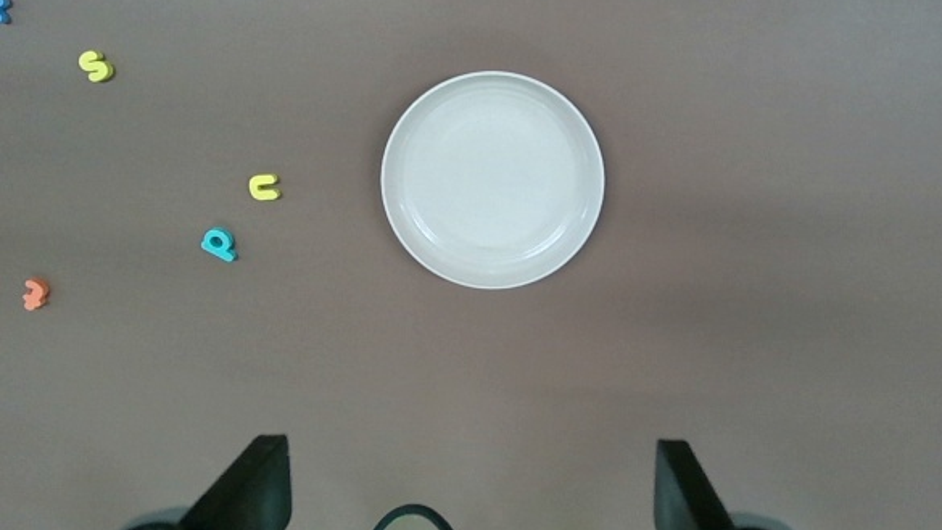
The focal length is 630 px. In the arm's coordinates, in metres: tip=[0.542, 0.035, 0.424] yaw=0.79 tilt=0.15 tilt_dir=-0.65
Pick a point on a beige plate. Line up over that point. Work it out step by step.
Beige plate: at (495, 179)
Going straight down, the gripper lands at: (493, 172)
Gap right in the picture ~ 0.001 m
Gap up in the picture ~ -0.007 m
Picture right, in the arm's axes = (cos(yaw), sin(yaw)) = (cos(0.79), sin(0.79)) = (0.704, 0.710)
Picture up, in the arm's axes = (-sin(yaw), cos(yaw)) = (-0.710, 0.704)
Move = gap right * picture right + gap up * picture up = 0.001 * (0.704, 0.710) + (-0.007) * (-0.710, 0.704) = (0.006, -0.004) m
Goal = tip + move = (0.542, 0.035) + (0.006, -0.004) = (0.548, 0.031) m
Length of the move = sqrt(0.006**2 + (-0.004)**2) = 0.007 m
Lined up before the move (within 0.02 m)? 0.007 < 0.02, so yes
